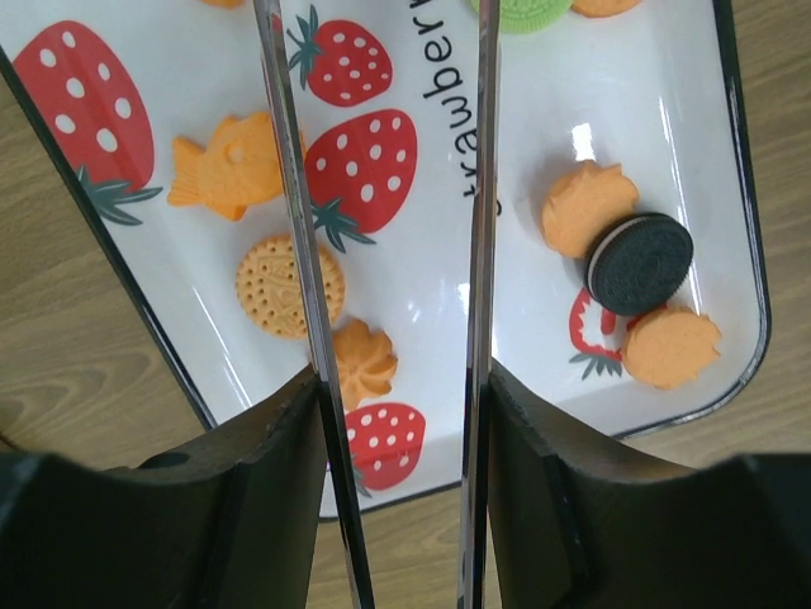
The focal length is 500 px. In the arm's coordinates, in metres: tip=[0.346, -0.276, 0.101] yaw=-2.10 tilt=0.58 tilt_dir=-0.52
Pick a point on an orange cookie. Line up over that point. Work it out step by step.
Orange cookie: at (668, 348)
Where the gripper would land: (407, 291)
Gap right in the picture ≈ 0.118 m
Gap up in the picture ≈ -0.023 m
Picture right, in the arm's axes = (cos(yaw), sin(yaw)) = (cos(-2.10), sin(-2.10)) = (-0.505, -0.863)
Picture up, in the arm's axes = (-sin(yaw), cos(yaw)) = (0.863, -0.505)
Move = gap right × picture right + gap up × picture up = 0.118 × (-0.505, -0.863) + (-0.023) × (0.863, -0.505) = (-0.079, -0.090) m
New position = tip + move = (0.346, -0.276) + (-0.079, -0.090) = (0.267, -0.366) m
Distance to move = √((-0.079)² + (-0.090)²) = 0.120 m
Already lined up (within 0.02 m)? 0.120 ≥ 0.02, so no
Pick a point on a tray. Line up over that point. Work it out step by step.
Tray: at (635, 89)
Where the gripper would land: (407, 291)
Gap right in the picture ≈ 0.094 m
Gap up in the picture ≈ 0.086 m
Picture right, in the arm's axes = (cos(yaw), sin(yaw)) = (cos(-2.10), sin(-2.10)) = (-0.505, -0.863)
Picture up, in the arm's axes = (-sin(yaw), cos(yaw)) = (0.863, -0.505)
Move = gap right × picture right + gap up × picture up = 0.094 × (-0.505, -0.863) + 0.086 × (0.863, -0.505) = (0.027, -0.125) m
New position = tip + move = (0.346, -0.276) + (0.027, -0.125) = (0.373, -0.401) m
Distance to move = √(0.027² + (-0.125)²) = 0.128 m
Already lined up (within 0.02 m)? 0.128 ≥ 0.02, so no
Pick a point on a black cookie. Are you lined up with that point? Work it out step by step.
Black cookie: at (638, 265)
Where the gripper would land: (407, 291)
Gap right in the picture ≈ 0.097 m
Gap up in the picture ≈ 0.017 m
Picture right, in the arm's axes = (cos(yaw), sin(yaw)) = (cos(-2.10), sin(-2.10)) = (-0.505, -0.863)
Picture up, in the arm's axes = (-sin(yaw), cos(yaw)) = (0.863, -0.505)
Move = gap right × picture right + gap up × picture up = 0.097 × (-0.505, -0.863) + 0.017 × (0.863, -0.505) = (-0.034, -0.092) m
New position = tip + move = (0.346, -0.276) + (-0.034, -0.092) = (0.312, -0.368) m
Distance to move = √((-0.034)² + (-0.092)²) = 0.098 m
Lined up (within 0.02 m)? 0.098 ≥ 0.02, so no
